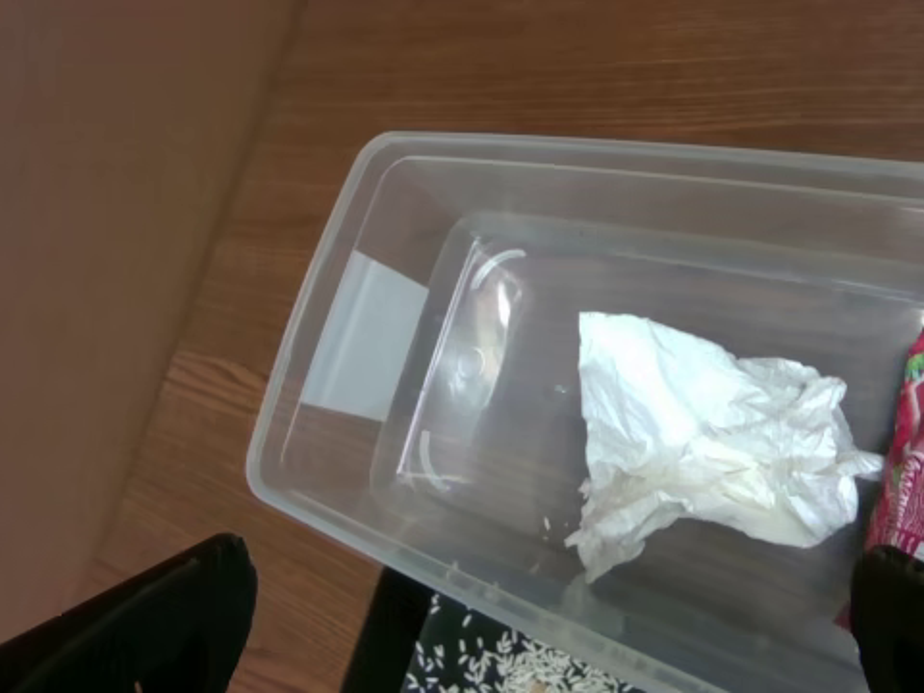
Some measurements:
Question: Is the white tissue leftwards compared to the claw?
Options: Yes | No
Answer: No

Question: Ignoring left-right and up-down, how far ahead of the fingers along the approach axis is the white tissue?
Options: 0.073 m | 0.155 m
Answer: 0.155 m

